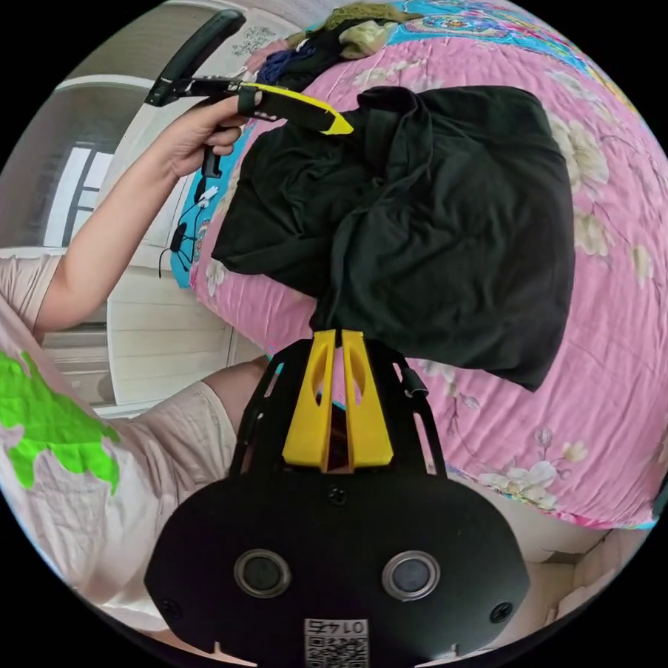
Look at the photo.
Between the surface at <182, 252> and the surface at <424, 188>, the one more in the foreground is the surface at <424, 188>.
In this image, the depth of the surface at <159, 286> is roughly 112.4 cm.
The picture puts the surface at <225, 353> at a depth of 180.0 cm.
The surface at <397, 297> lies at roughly 23.9 cm from the camera.
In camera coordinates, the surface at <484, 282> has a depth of 18.4 cm.
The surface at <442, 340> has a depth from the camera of 21.3 cm.
